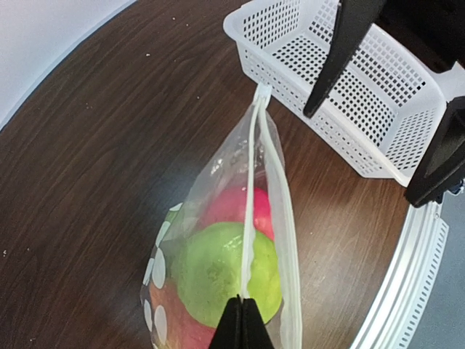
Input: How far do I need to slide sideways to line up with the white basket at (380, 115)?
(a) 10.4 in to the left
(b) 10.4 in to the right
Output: (b)
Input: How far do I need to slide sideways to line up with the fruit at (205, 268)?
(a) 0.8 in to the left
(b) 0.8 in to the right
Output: (a)
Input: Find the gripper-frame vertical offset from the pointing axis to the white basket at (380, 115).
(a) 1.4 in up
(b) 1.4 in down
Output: (a)
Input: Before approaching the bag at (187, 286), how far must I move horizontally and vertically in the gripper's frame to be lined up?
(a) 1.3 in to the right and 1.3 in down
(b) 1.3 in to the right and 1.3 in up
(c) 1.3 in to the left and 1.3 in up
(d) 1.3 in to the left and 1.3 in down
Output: (d)
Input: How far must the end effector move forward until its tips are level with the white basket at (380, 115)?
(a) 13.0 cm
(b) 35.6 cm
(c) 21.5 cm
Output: (b)
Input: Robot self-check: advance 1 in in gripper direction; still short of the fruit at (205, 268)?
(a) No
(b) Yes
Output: (b)
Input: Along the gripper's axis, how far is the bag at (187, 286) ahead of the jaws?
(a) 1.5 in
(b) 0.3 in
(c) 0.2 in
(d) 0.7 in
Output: (a)
